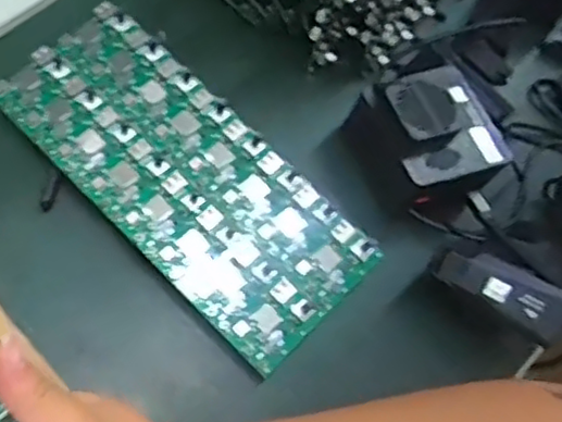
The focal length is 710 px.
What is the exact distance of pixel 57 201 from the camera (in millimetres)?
434

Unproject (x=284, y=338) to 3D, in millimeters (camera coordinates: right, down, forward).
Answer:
(0, 76, 429)

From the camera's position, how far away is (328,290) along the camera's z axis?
0.449 m

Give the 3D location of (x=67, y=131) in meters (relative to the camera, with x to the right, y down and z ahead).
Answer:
(-0.137, -0.052, 0.443)

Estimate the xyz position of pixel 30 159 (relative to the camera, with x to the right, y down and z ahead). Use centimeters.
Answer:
(-16.4, -3.4, 44.7)

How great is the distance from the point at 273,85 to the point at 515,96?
0.553ft

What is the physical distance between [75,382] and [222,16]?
0.965 ft

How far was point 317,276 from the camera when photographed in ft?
1.478

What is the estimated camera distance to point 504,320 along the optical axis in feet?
1.468

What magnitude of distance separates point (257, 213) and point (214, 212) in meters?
0.027

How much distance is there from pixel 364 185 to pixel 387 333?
100 millimetres

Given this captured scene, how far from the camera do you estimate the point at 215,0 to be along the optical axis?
53.6 cm

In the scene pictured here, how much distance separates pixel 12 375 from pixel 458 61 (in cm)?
37.8

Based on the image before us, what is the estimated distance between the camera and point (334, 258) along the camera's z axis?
1.500 ft

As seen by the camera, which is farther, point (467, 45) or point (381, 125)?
point (467, 45)

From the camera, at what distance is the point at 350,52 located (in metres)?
0.523

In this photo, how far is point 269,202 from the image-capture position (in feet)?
1.502

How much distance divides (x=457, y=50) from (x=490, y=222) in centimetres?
12.6

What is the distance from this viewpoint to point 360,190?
51.0 cm
